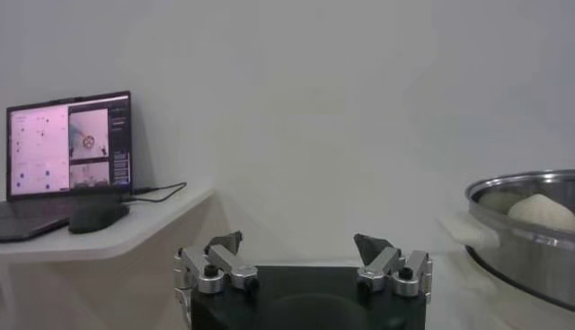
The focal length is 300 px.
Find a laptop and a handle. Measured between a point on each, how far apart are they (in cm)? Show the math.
Laptop: pixel (68, 134), depth ≈ 74.1 cm
Handle: pixel (470, 233), depth ≈ 33.9 cm
Offset in the image plane ≈ 78.4 cm
Depth offset = 74.1 - 33.9 = 40.2 cm
Total distance = √(offset in the image plane² + depth offset²) = √(78.4² + 40.2²) = 88.1 cm
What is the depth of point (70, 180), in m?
0.734
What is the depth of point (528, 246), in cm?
28.9
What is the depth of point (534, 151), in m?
0.617
